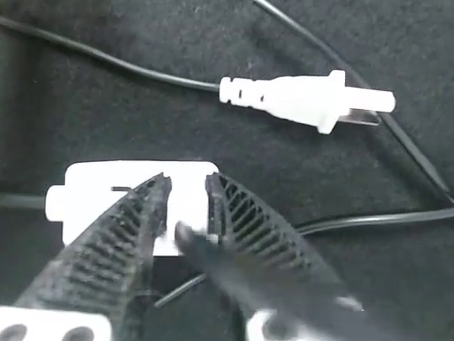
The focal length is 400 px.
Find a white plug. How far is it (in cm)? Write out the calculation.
Location: (318, 101)
Edges: (250, 107), (394, 97)
Apparent span = sqrt((394 - 250)**2 + (107 - 97)**2) = 144 px
Real span ~ 4.4 cm
Depth = focal length * real span / apparent span = 400 * 4.4 / 144 = 12.2 cm
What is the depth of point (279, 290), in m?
0.08
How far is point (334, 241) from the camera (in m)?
0.14
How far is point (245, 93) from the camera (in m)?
0.13
